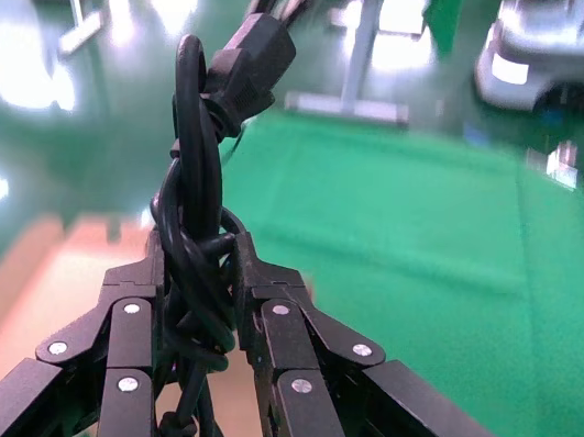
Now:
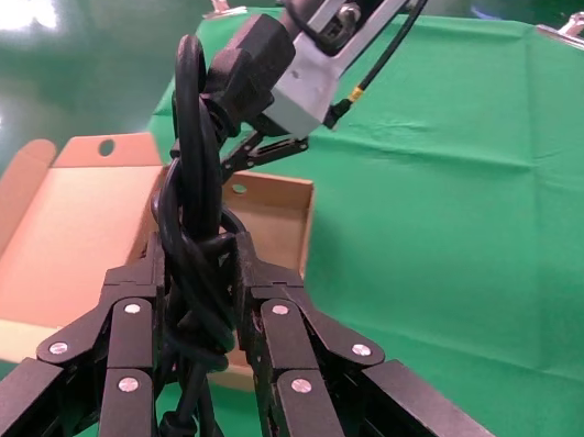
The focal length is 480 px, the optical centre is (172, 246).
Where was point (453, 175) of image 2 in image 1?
[446, 289]
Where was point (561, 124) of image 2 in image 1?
[547, 250]
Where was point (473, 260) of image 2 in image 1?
[466, 377]
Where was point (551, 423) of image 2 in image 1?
out of view
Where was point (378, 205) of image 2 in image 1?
[373, 312]
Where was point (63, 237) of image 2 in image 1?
[58, 314]
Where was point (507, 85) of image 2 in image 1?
[496, 208]
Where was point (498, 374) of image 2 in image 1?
out of view
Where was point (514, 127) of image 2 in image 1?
[503, 249]
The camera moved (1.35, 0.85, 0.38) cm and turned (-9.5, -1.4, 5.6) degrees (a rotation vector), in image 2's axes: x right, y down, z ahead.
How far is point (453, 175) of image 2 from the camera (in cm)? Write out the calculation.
Match in image 1: (446, 289)
Lens distortion: small
With the camera's turn undone = (446, 289) rotated by (9.5, 1.4, -5.6) degrees = (462, 181)
Shift in x = 462 − 453 = 9 px, too small to triangulate
Depth by eye ≈ 57.8 cm
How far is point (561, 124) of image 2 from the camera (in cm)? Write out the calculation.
Match in image 1: (547, 250)
Lens distortion: small
With the camera's turn undone = (547, 250) rotated by (9.5, 1.4, -5.6) degrees = (568, 130)
Shift in x = 568 − 561 = 7 px, too small to triangulate
Depth by eye ≈ 60.0 cm
